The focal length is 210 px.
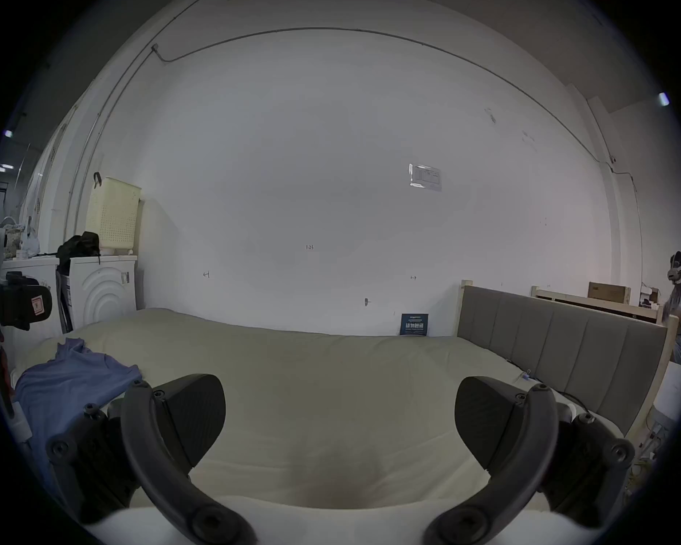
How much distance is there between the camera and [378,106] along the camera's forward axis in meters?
1.103

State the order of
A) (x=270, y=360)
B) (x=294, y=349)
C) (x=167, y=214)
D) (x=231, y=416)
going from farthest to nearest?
(x=167, y=214) > (x=294, y=349) > (x=270, y=360) > (x=231, y=416)

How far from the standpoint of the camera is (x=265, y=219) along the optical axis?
1.099 metres

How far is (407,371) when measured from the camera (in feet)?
2.225

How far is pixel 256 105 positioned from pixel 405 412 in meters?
1.809

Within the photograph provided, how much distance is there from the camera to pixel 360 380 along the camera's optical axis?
61.5 centimetres

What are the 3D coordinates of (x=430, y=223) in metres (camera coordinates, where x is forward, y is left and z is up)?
(1.156, -0.542, 0.298)

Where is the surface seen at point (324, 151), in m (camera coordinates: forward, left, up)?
(1.101, 0.096, 0.725)

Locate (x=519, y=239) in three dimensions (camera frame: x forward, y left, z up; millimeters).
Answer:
(1203, -1393, 266)

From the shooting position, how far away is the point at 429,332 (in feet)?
3.873

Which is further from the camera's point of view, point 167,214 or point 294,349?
point 167,214

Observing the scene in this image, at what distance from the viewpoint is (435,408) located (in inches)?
17.69

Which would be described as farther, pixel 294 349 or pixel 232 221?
pixel 232 221

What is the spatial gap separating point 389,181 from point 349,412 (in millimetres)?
1155

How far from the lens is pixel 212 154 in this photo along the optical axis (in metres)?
1.056

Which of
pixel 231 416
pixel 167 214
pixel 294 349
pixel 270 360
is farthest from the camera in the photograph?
pixel 167 214

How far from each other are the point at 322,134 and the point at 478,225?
1171mm

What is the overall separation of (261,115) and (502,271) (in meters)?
1.996

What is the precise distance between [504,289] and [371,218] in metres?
1.119

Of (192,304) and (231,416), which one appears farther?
(192,304)

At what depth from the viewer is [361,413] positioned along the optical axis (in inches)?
17.72

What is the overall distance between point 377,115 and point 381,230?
0.804 meters

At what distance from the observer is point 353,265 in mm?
1141
